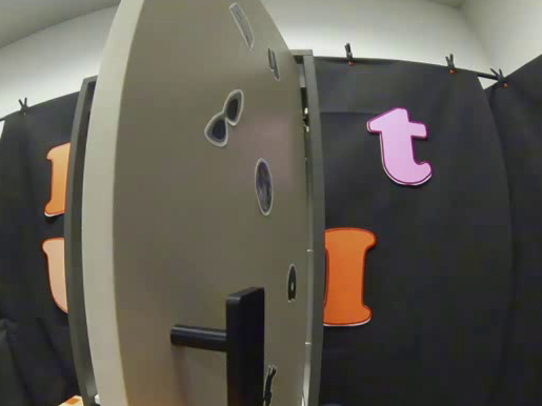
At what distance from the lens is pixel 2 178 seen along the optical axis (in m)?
1.057

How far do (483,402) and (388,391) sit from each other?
1.096 ft

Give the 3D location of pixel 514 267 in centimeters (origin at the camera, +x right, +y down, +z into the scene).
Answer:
(71.7, 16.3, 81.5)

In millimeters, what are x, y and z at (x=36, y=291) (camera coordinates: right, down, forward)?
(-809, 304, 952)

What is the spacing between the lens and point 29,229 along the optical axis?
100.4cm

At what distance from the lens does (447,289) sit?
82.2 cm

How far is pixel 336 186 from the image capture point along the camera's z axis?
0.921 metres

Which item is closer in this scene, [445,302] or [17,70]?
[445,302]

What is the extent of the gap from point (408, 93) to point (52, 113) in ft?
4.128

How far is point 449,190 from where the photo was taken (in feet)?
2.898

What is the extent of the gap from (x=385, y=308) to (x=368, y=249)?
0.604ft

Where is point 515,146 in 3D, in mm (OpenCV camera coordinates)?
(750, -257, 869)

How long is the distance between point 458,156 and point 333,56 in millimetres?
594

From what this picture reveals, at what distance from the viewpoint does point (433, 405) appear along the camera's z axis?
2.441 feet

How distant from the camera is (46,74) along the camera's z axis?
1275 mm

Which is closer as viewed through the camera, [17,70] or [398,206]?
[398,206]

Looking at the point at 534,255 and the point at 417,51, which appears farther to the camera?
the point at 417,51

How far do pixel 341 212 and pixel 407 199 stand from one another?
19.1cm

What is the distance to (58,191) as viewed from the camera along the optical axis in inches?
40.34

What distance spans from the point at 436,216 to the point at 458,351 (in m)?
0.437

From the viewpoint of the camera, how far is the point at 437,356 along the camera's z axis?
781 mm
